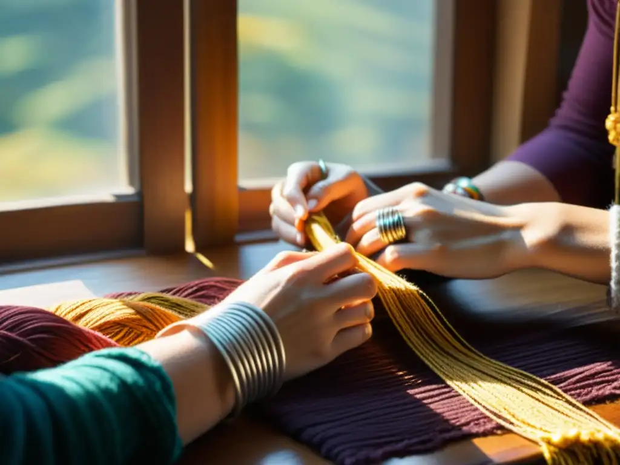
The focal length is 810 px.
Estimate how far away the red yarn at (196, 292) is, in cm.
92.4
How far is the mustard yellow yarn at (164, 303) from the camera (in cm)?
85.5
